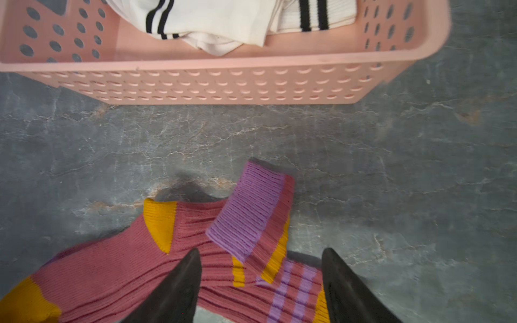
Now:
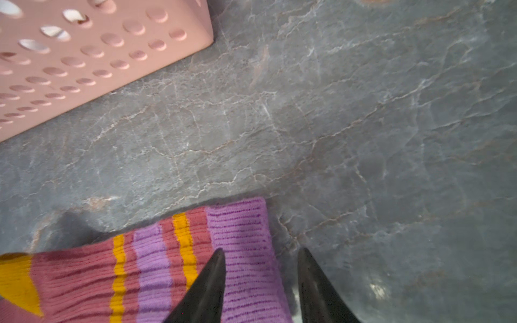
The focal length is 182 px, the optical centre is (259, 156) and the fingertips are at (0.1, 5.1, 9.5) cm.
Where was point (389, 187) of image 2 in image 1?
[452, 236]
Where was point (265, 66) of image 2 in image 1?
[387, 132]
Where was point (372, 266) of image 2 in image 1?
[431, 282]
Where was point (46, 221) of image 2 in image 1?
[167, 184]
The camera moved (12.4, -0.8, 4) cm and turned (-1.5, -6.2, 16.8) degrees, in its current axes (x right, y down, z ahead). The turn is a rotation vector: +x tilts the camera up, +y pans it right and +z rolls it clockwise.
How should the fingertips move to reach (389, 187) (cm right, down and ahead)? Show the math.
Match in image 1: (452, 236)
Lens distortion: small
With the camera's turn undone = (452, 236) rotated by (1.5, 6.2, -16.8) degrees = (515, 171)
Disparity in x = 515 − 389 = 126 px
Pixels from centre = 515 − 259 = 256 px
Depth = (focal length × move right − pixels from centre × move ahead) / disparity = (182 × 12.4 − 256 × 4) / 126 = (2256.8 − 1024) / 126 = 1232.8 / 126 = 9.8 cm
Right of the camera = (x − centre x) × depth / focal length = (389 − 259) × 9.8 / 182 = 7.0 cm
Down from the camera = (y − centre y) × depth / focal length = (187 − 156) × 9.8 / 182 = 1.7 cm
From the fingertips = (right, down, depth) − fingertips = (7.0, 1.7, 9.8) − (0.1, 5.1, 9.5) = (6.9, -3.4, 0.3) cm
Would closing now pinch that exact spot? no
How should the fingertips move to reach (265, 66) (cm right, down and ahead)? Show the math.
Match in image 1: (387, 132)
Lens distortion: small
With the camera's turn undone = (387, 132) rotated by (1.5, 6.2, -16.8) degrees = (405, 82)
Disparity in x = 405 − 265 = 140 px
Pixels from centre = 405 − 259 = 146 px
Depth = (focal length × move right − pixels from centre × move ahead) / disparity = (182 × 12.4 − 146 × 4) / 140 = (2256.8 − 584) / 140 = 1672.8 / 140 = 11.9 cm
Right of the camera ≈ 0.4 cm
Down from the camera ≈ -5.6 cm
From the fingertips = (right, down, depth) − fingertips = (0.4, -5.6, 11.9) − (0.1, 5.1, 9.5) = (0.3, -10.7, 2.4) cm
Would closing now pinch that exact spot? no
